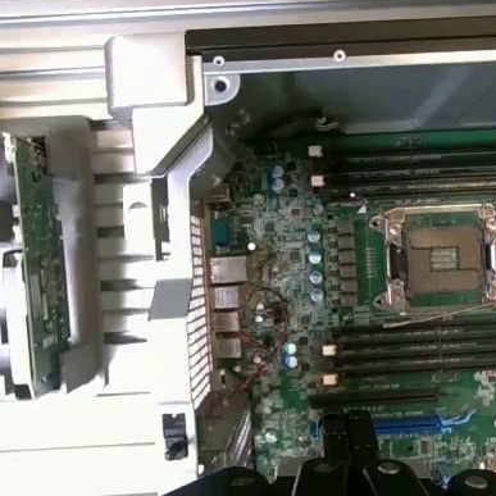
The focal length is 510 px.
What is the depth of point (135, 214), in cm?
22.6
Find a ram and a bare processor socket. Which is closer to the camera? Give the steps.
Ram: pixel (39, 271), depth ≈ 31.3 cm
Bare processor socket: pixel (442, 258), depth ≈ 35.8 cm
Depths: 31.3 < 35.8
Closer: ram
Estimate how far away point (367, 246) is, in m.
0.359
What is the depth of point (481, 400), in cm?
36.2
